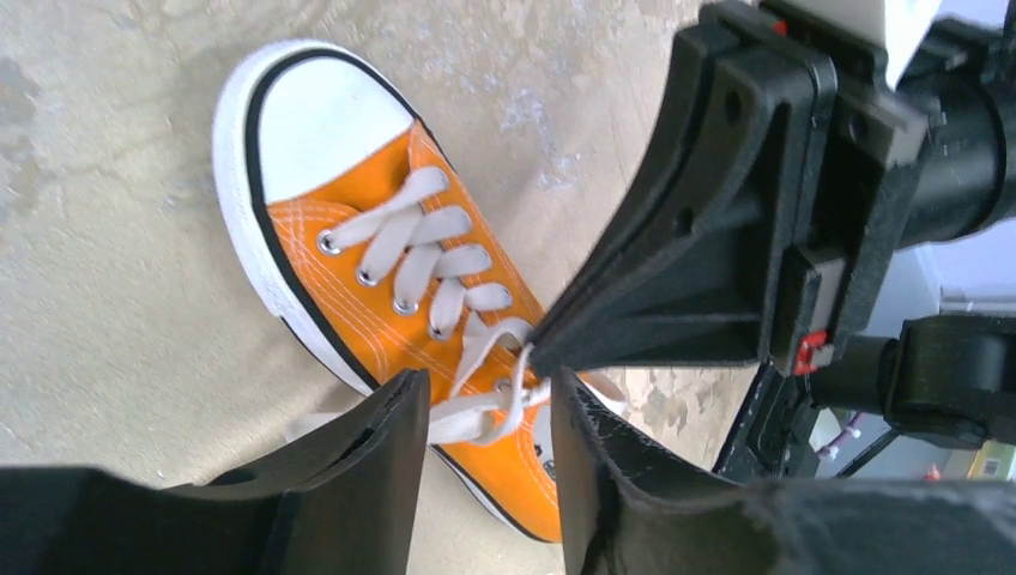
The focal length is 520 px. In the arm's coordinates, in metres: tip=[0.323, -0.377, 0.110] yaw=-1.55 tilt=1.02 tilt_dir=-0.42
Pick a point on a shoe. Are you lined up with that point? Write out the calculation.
Shoe: at (379, 268)
Where the gripper would land if lowered straight down: (374, 357)
Gap right in the image ≈ -0.015 m
Gap up in the image ≈ 0.035 m
Image right, in the arm's axes = (cos(yaw), sin(yaw)) = (cos(-1.55), sin(-1.55)) = (0.021, -1.000)
Image up, in the arm's axes = (-sin(yaw), cos(yaw)) = (1.000, 0.021)
Move = gap right · image right + gap up · image up = -0.015 · (0.021, -1.000) + 0.035 · (1.000, 0.021) = (0.035, 0.016) m
Target = tip + move = (0.323, -0.377) + (0.035, 0.016) = (0.358, -0.361) m
Length of the move = √(0.035² + 0.016²) = 0.038 m
Lined up (within 0.02 m)? 0.038 ≥ 0.02, so no
